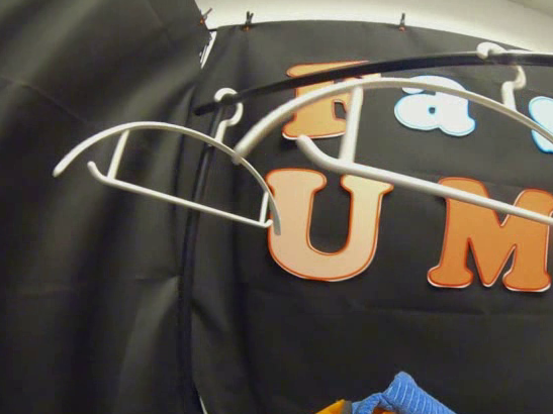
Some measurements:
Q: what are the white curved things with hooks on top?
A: clothes hangers
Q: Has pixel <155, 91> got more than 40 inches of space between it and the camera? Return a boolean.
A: False
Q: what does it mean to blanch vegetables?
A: boil briefly, then chill in ice water
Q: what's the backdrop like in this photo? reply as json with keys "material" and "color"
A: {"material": "fabric-like sheet or curtain", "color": "black"}
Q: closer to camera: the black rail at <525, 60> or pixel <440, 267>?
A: The black rail at <525, 60>
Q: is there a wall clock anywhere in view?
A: no, no clock in view
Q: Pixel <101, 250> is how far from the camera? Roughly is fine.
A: Approx. 27 inches
